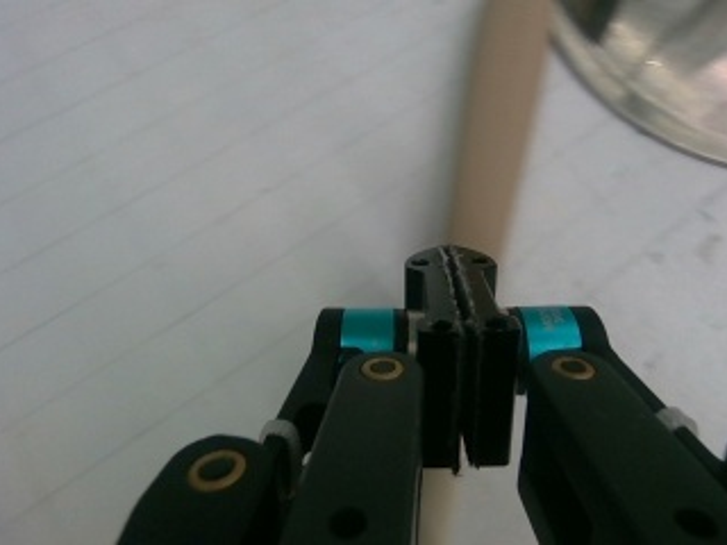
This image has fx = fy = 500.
**What is the Euclidean distance between pixel (x=126, y=157) and the pale handle at (x=496, y=126)? Reply in plain English.**
My estimate is 11.2 cm.

**In this picture, how far from the camera is the pale handle at (x=496, y=126)? Reply in plain English.**
Somewhere near 15.2 cm.

**How far does the camera sit from pixel (x=628, y=337)? Reply in plain English.**
Approximately 13.1 cm.

